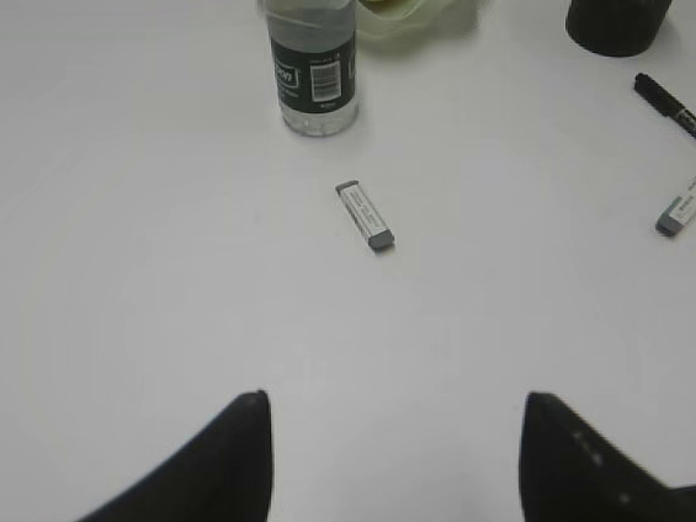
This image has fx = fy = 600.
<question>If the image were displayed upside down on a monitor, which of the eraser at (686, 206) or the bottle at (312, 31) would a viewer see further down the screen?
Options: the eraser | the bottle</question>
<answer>the bottle</answer>
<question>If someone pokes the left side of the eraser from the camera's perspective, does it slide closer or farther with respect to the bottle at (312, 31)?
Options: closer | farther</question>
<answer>farther</answer>
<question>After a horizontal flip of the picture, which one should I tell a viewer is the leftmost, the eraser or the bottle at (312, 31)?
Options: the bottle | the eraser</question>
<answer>the eraser</answer>
